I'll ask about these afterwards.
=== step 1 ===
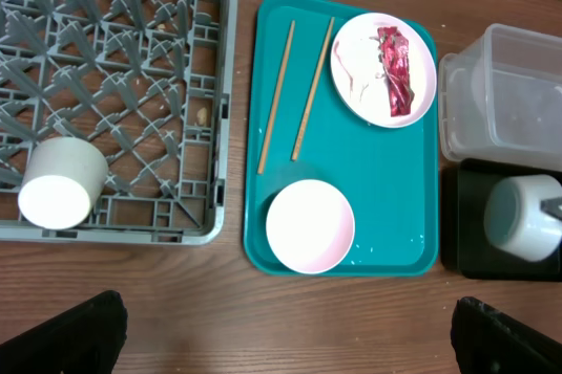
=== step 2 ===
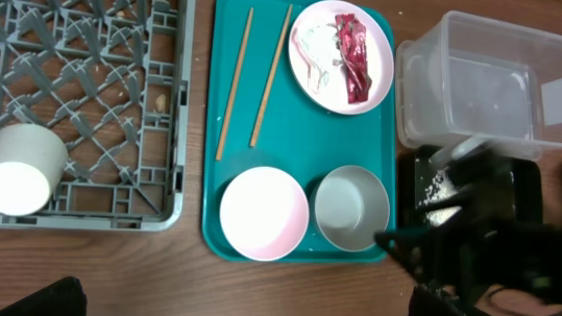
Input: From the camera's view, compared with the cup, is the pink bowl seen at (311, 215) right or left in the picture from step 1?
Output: right
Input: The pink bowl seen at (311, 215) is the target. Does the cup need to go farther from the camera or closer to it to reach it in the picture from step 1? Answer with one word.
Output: farther
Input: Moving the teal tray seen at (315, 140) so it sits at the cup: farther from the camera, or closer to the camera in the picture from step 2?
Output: closer
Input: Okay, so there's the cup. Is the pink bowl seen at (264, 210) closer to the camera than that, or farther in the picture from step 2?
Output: farther
